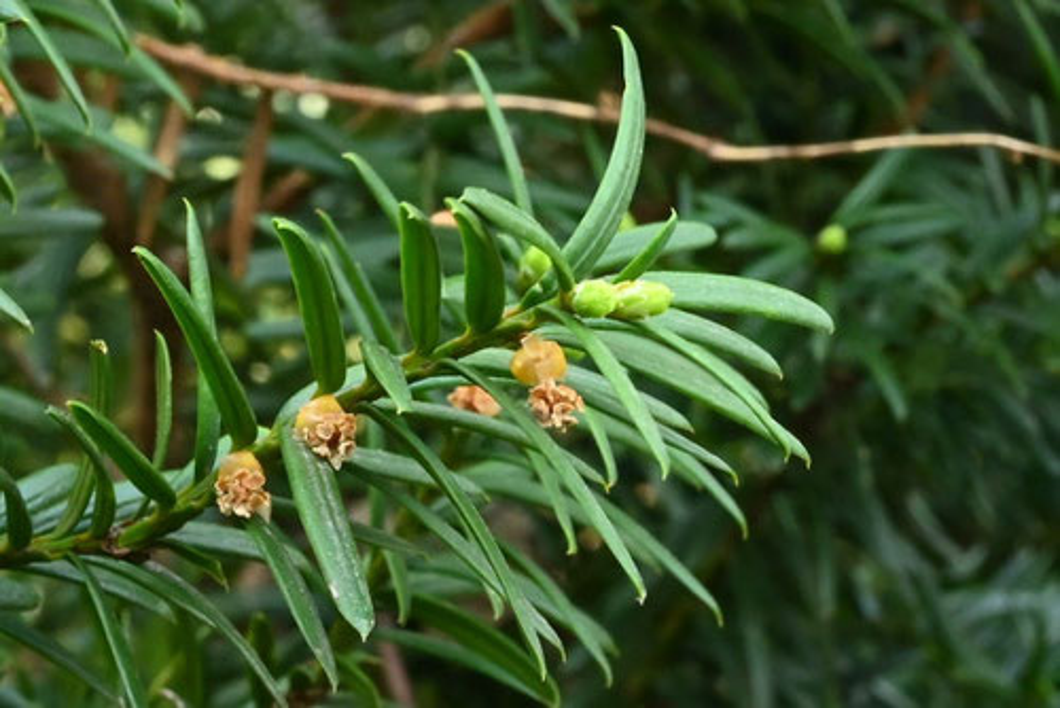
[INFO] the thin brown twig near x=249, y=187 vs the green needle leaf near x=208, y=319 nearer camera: green needle leaf
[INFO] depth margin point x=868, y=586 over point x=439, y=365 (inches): 9.3
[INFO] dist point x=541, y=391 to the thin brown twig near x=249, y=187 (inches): 5.9
